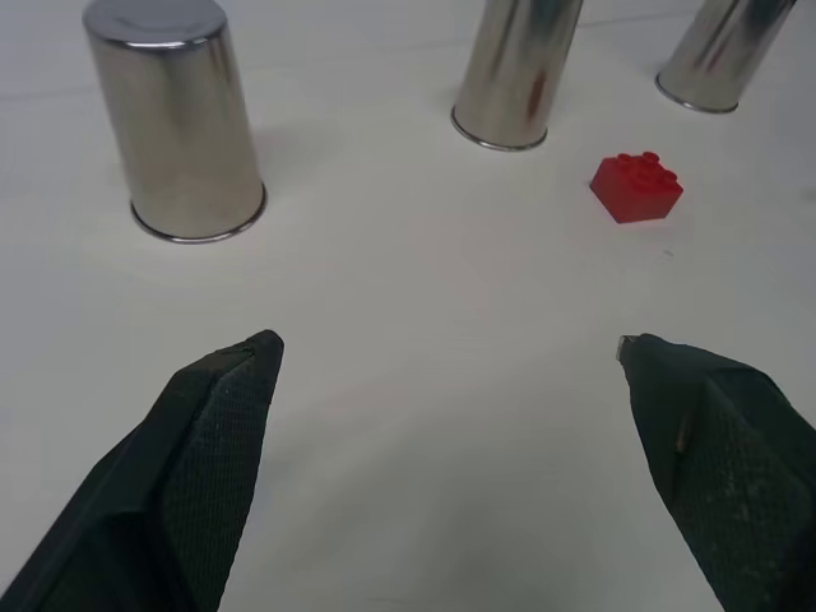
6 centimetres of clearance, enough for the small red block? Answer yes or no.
yes
